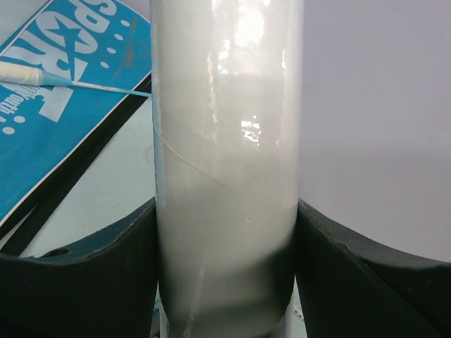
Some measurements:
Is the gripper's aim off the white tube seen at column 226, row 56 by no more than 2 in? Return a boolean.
False
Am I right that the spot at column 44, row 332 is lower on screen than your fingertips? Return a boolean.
True
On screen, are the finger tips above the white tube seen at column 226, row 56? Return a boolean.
False
